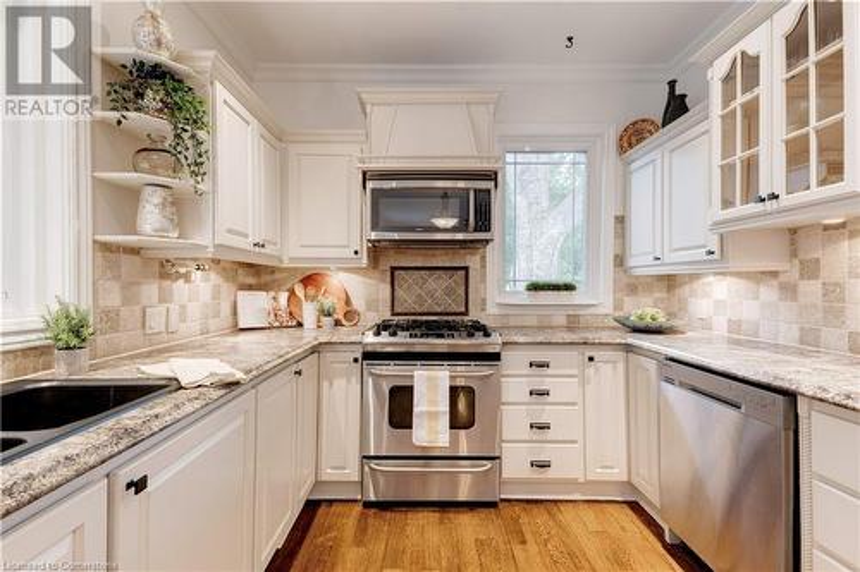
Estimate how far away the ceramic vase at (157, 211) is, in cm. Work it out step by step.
Opposite edges: (157, 185), (157, 237)
Real span ≈ 20.3 cm
Span in the image = 237 - 185 = 52 px
Focal length ≈ 440 px
Depth = focal length * real span / span in the image = 440 * 20.3 / 52 = 171.8 cm
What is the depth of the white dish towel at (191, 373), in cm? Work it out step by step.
Opposite edges: (140, 372), (244, 373)
Real span ≈ 32.6 cm
Span in the image = sqrt((244 - 140)^2 + (373 - 372)^2) = 104 px
Depth = focal length * real span / span in the image = 440 * 32.6 / 104 = 137.9 cm
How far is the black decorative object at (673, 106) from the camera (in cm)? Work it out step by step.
Opposite edges: (672, 78), (665, 127)
Real span ≈ 30.4 cm
Span in the image = sqrt((672 - 665)^2 + (127 - 78)^2) = 49 px
Depth = focal length * real span / span in the image = 440 * 30.4 / 49 = 273.0 cm
